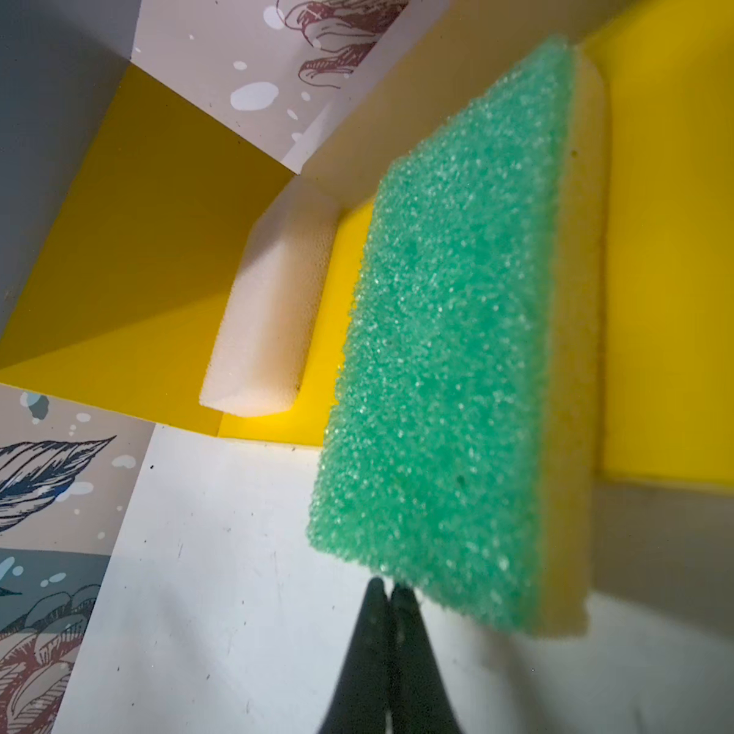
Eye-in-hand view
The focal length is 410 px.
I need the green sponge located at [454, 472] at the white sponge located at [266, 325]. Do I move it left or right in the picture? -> left
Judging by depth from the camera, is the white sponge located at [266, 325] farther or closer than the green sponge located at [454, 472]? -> farther
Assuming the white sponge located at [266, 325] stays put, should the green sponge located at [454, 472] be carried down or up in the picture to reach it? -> up
